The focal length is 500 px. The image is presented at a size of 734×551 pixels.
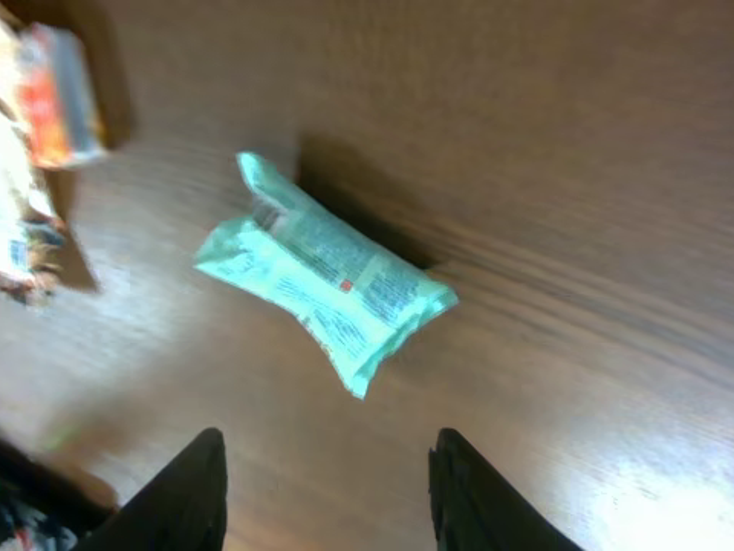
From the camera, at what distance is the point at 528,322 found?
25.8cm

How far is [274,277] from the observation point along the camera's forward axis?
0.25m

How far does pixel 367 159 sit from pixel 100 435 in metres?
0.33

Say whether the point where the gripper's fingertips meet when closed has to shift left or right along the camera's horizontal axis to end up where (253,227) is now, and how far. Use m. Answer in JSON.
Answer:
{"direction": "left", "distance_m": 0.048}

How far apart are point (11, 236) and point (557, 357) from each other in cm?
36.4

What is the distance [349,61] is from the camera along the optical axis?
0.24 meters

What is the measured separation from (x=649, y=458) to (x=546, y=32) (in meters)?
0.21

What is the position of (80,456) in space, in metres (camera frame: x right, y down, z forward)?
(-0.257, 0.162, 0.420)

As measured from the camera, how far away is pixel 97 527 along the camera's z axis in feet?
1.43

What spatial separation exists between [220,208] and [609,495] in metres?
0.27

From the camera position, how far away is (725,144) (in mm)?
210

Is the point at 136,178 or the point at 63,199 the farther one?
the point at 63,199

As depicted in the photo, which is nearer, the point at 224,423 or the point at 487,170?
the point at 487,170

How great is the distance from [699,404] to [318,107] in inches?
9.15

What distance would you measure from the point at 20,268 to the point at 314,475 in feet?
0.84

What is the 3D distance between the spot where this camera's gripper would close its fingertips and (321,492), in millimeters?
270

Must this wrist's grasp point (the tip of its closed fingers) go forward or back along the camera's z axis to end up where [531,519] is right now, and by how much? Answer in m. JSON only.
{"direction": "back", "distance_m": 0.030}

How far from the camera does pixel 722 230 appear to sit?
0.722ft

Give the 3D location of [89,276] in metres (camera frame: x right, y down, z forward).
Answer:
(-0.205, 0.000, 0.347)

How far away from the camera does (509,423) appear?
0.913 feet

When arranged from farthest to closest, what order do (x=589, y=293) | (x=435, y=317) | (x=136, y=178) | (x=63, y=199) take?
(x=63, y=199) > (x=136, y=178) > (x=435, y=317) > (x=589, y=293)

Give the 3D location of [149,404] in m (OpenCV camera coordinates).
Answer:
(-0.169, 0.100, 0.369)

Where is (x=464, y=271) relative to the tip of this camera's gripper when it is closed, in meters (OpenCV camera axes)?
(0.058, -0.037, 0.165)

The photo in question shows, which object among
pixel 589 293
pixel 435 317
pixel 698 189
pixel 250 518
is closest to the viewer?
pixel 698 189

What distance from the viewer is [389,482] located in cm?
31.8

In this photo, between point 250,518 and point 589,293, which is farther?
point 250,518

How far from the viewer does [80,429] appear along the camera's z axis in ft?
1.34
